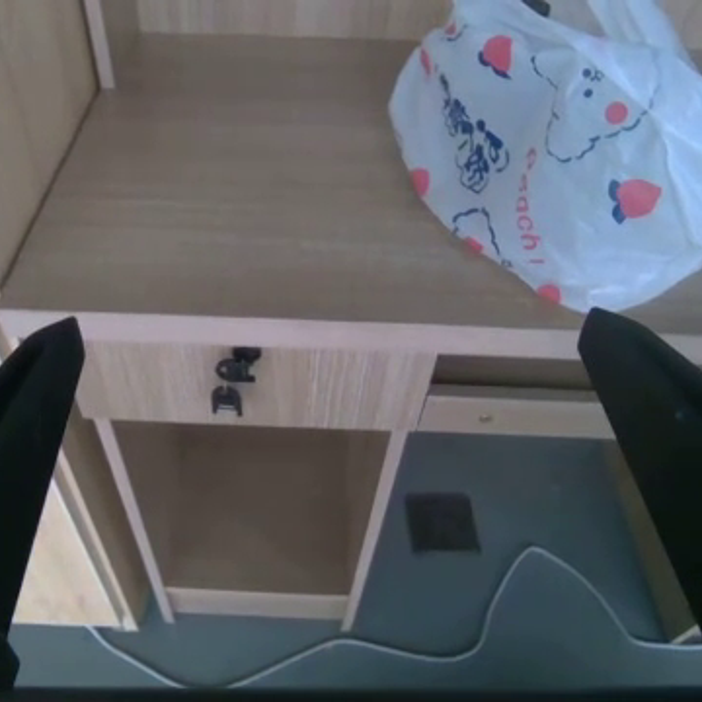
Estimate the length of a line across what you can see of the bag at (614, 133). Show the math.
Real size: about 16.3 cm
Endpoints: (495, 261), (687, 55)
Size in the image = sqrt((687 - 495)^2 + (261 - 55)^2) = 282 px
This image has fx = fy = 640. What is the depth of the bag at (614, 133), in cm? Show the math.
Depth = focal length * real size / size in the image = 640 * 16.3 / 282 = 37.0 cm
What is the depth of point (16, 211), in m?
0.490
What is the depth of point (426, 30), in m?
0.727
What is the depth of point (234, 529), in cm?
96.4
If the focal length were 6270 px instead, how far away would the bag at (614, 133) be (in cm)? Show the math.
Depth = focal length * real size / size in the image = 6270 * 16.3 / 282 = 362.4 cm
